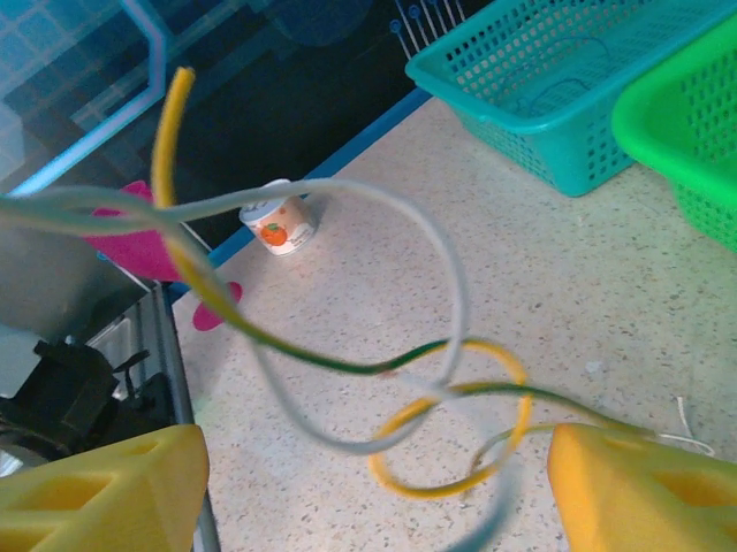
Question: Robot, is the green basket near [674, 117] under 74 cm from your finger tips?
Options: Yes | No
Answer: Yes

